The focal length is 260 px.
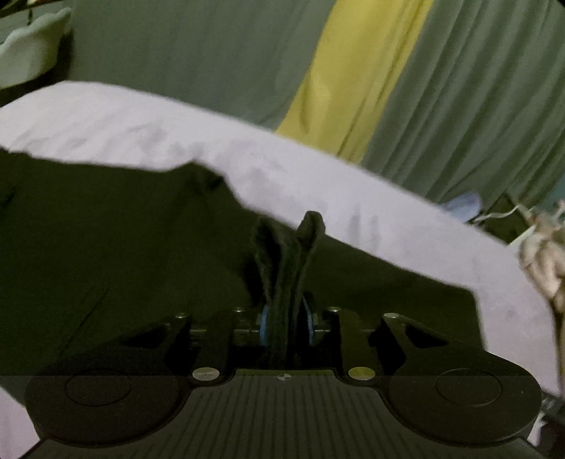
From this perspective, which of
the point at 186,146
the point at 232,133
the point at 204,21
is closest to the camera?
the point at 186,146

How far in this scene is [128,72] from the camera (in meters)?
0.978

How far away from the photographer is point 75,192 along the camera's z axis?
0.199 meters

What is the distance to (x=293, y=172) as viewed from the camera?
1.453 feet

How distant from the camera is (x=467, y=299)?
1.015ft

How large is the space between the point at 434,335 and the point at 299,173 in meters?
0.399

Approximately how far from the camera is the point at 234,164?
1.305ft

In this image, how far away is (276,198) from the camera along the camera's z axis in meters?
0.372

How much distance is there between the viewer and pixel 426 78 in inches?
35.91

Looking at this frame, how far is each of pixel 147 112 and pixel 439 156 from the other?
4.416 ft

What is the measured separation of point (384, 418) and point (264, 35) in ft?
3.773

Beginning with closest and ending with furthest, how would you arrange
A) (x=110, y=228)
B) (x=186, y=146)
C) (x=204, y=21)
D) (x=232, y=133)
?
(x=110, y=228)
(x=186, y=146)
(x=232, y=133)
(x=204, y=21)

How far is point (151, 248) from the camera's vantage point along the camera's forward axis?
206 millimetres

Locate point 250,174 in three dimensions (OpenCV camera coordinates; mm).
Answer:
(-57, -88, 394)

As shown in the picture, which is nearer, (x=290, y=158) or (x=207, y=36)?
(x=290, y=158)

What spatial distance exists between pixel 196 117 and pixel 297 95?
64.8cm

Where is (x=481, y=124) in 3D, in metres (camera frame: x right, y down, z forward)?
(1.007, -0.563, 1.023)

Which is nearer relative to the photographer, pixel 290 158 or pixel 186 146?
pixel 186 146

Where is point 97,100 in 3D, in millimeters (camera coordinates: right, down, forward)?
(-398, -274, 392)

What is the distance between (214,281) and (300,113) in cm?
97.5

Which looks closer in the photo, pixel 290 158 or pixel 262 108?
pixel 290 158

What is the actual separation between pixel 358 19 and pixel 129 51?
3.534ft

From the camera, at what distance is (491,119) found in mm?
988
